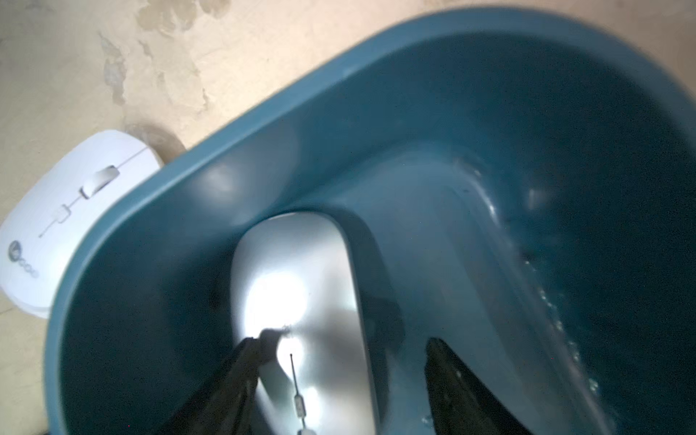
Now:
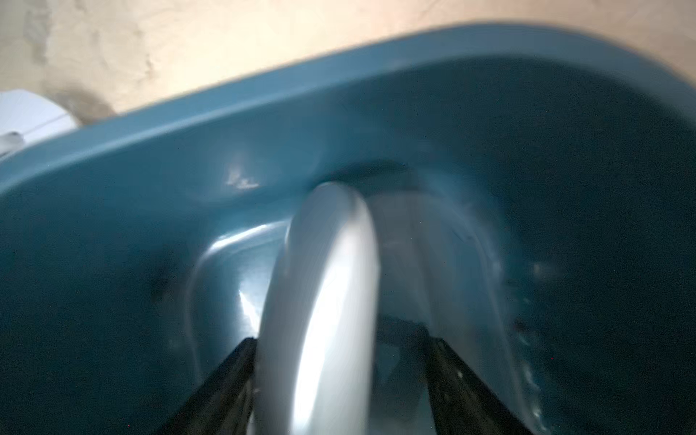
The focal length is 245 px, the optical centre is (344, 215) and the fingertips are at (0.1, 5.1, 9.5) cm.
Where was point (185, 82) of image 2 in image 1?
[234, 111]
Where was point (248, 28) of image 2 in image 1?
[287, 59]
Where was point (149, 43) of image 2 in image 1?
[204, 80]
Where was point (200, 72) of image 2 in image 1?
[248, 102]
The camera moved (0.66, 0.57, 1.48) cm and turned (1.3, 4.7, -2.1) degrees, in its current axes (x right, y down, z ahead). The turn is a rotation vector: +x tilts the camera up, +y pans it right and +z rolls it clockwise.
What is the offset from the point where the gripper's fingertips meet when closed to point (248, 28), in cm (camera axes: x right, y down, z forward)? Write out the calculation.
Same point in image 1: (287, 59)
Lens distortion: small
With the camera's turn undone = (287, 59) rotated by (-1.3, -4.7, 2.1) degrees = (272, 61)
Shift in y = 61 - 28 = 33 px
Pixels from centre = 61 - 215 = -154 px
Depth = (focal length * move down - pixels from centre * move ahead) / shift = (245 * 0.57 - (-154) * 1.48) / 33 = (139.65 - (-227.92)) / 33 = 367.57 / 33 = 11.1 cm
Right of the camera ≈ -4.4 cm
Down from the camera ≈ -7.9 cm
From the fingertips = (right, down, depth) - fingertips = (-4.4, -7.9, 11.1) - (0.1, 5.1, 9.5) = (-4.5, -13.0, 1.6) cm
If I closed now, would that point be between the fingertips? no
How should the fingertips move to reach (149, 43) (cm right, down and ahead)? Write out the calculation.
Same point in image 1: (204, 80)
Lens distortion: small
With the camera's turn undone = (204, 80) rotated by (-1.3, -4.7, 2.1) degrees = (183, 75)
Shift in x = 183 - 149 = 34 px
Pixels from centre = 183 - 344 = -161 px
Depth = (focal length * move right - pixels from centre * move ahead) / shift = (245 * 0.66 - (-161) * 1.48) / 34 = (161.7 - (-238.28)) / 34 = 399.98 / 34 = 11.8 cm
Right of the camera ≈ -9.4 cm
Down from the camera ≈ -7.8 cm
From the fingertips = (right, down, depth) - fingertips = (-9.4, -7.8, 11.8) - (0.1, 5.1, 9.5) = (-9.5, -12.9, 2.3) cm
If I closed now, would that point be between the fingertips? no
